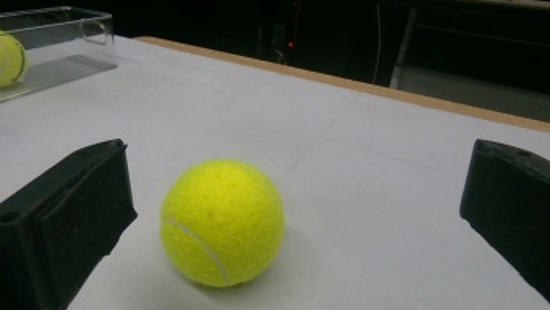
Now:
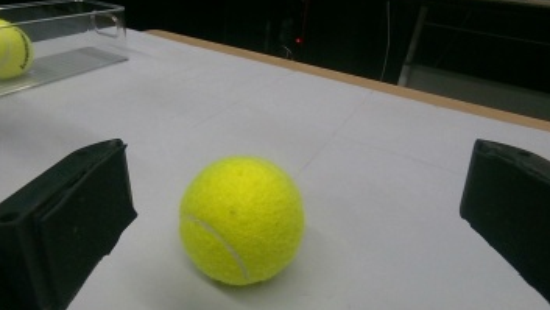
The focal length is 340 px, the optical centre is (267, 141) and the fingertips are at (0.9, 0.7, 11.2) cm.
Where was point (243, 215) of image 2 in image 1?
[221, 217]
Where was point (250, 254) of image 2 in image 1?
[228, 256]
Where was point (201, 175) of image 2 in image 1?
[181, 178]
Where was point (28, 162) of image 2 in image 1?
[15, 169]
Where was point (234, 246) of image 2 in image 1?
[212, 248]
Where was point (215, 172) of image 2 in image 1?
[195, 175]
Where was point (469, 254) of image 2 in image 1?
[458, 253]
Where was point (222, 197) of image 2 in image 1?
[200, 199]
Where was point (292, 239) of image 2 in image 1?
[271, 239]
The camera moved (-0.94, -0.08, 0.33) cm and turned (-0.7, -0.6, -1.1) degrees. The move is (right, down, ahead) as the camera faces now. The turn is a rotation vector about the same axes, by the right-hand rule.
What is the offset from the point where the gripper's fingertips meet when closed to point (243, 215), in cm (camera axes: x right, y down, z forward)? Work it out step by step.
Match in image 1: (221, 217)
Lens distortion: small
Corrected for the turn = (221, 217) rotated by (0.7, 0.6, 1.1) degrees = (223, 212)
Disparity in x = 223 - 243 = -20 px
Pixels from centre = 223 - 267 = -44 px
Depth = (focal length * move right - pixels from centre * move ahead) / disparity = (340 * (-0.94) - (-44) * 0.33) / (-20) = (-319.6 - (-14.52)) / (-20) = -305.08 / (-20) = 15.3 cm
Right of the camera = (x - centre x) * depth / focal length = (243 - 267) * 15.3 / 340 = -1.1 cm
Down from the camera = (y - centre y) * depth / focal length = (215 - 141) * 15.3 / 340 = 3.3 cm
Offset = (right, down, depth) - fingertips = (-1.1, 3.3, 15.3) - (0.9, 0.7, 11.2) = (-2.0, 2.6, 4.1) cm
Between the fingers? no
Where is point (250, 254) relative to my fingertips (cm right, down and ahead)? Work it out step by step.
Match in image 1: (228, 256)
Lens distortion: small
Corrected for the turn = (228, 256) rotated by (0.7, 0.6, 1.1) degrees = (230, 251)
Disparity in x = 230 - 250 = -20 px
Pixels from centre = 230 - 267 = -37 px
Depth = (focal length * move right - pixels from centre * move ahead) / disparity = (340 * (-0.94) - (-37) * 0.33) / (-20) = (-319.6 - (-12.21)) / (-20) = -307.39 / (-20) = 15.4 cm
Right of the camera = (x - centre x) * depth / focal length = (250 - 267) * 15.4 / 340 = -0.8 cm
Down from the camera = (y - centre y) * depth / focal length = (254 - 141) * 15.4 / 340 = 5.1 cm
Offset = (right, down, depth) - fingertips = (-0.8, 5.1, 15.4) - (0.9, 0.7, 11.2) = (-1.7, 4.4, 4.2) cm
Between the fingers? no
